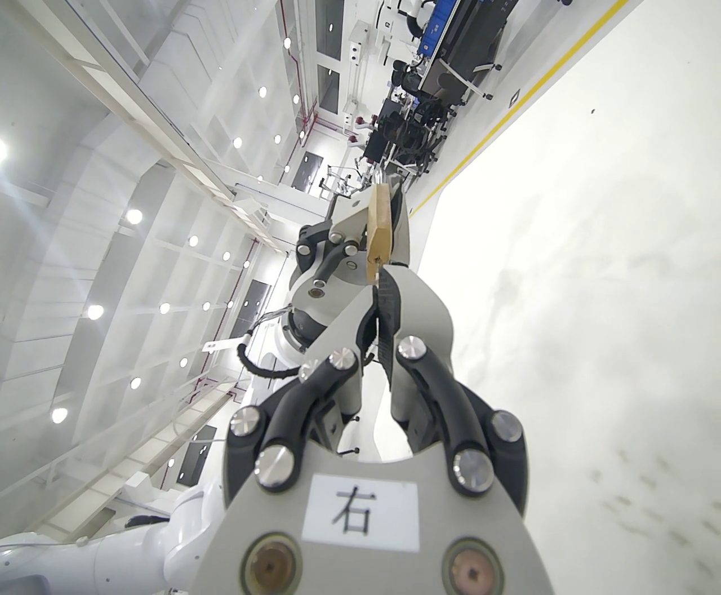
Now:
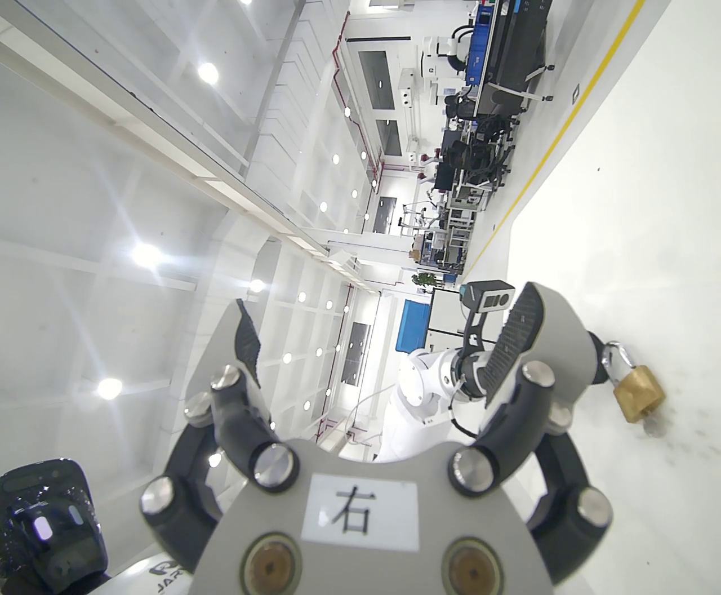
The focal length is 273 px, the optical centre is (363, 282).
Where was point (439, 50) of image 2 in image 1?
[400, 6]
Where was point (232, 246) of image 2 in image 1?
[106, 160]
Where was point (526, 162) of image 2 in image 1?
[453, 155]
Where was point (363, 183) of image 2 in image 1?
[290, 130]
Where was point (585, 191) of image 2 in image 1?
[564, 141]
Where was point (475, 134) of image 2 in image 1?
[413, 113]
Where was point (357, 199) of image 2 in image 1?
[279, 146]
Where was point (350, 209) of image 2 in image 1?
[269, 155]
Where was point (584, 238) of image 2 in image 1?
[551, 202]
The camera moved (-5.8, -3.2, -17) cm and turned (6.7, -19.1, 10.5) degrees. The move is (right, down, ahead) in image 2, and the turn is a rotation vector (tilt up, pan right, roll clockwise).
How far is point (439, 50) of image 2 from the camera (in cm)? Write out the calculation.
Match in image 1: (400, 6)
Lens distortion: too large to triangulate
Depth ≈ 343.6 cm
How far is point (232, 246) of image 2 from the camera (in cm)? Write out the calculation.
Match in image 1: (106, 160)
Lens distortion: too large to triangulate
Depth ≈ 359.6 cm
